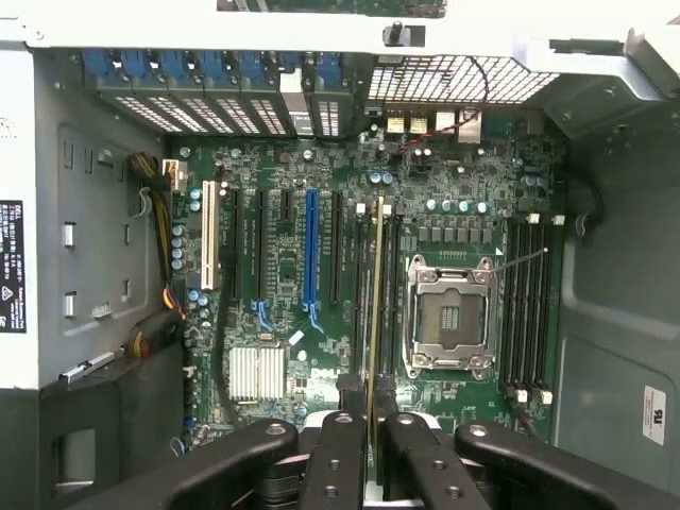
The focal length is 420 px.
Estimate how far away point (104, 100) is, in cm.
25.5
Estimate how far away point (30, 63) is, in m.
0.20
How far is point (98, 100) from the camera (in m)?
0.25
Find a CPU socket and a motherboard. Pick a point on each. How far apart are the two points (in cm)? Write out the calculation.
CPU socket: at (449, 303), depth ≈ 34.7 cm
Motherboard: at (284, 223), depth ≈ 34.6 cm
Difference in the image plane ≈ 15.2 cm
Depth difference = 34.7 - 34.6 = 0.1 cm
Total distance = sqrt(difference in the image plane^2 + depth difference^2) = sqrt(15.2^2 + 0.1^2) = 15.2 cm
